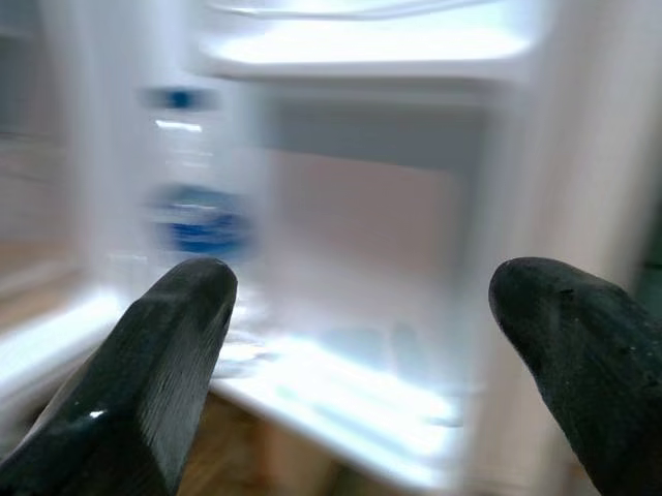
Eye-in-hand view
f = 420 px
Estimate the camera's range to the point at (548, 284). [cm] It's about 8.0 centimetres away.
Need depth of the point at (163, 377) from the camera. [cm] That's 6.2 centimetres.
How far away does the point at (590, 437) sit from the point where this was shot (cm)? Roughly 7.5 centimetres from the viewpoint.
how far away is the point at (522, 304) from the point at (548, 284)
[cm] Somewhere around 1.0 centimetres.
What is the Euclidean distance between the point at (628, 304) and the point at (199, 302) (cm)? It's about 7.6 centimetres.
